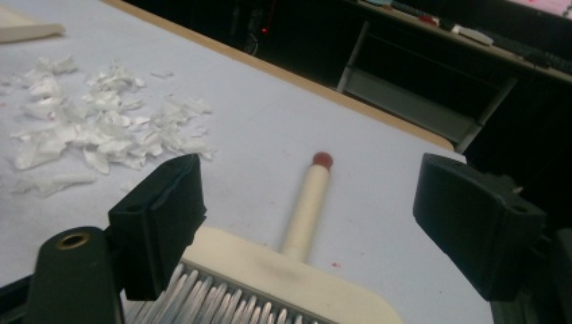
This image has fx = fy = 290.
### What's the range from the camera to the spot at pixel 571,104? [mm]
About 1281 millimeters

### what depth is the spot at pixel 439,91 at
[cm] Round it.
About 152 centimeters

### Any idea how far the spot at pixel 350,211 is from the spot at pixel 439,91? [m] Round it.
About 1.50 meters

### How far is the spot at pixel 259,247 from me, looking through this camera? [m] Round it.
About 0.20 meters

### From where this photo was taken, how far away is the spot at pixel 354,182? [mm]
About 319 millimeters

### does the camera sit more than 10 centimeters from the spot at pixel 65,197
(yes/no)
Yes

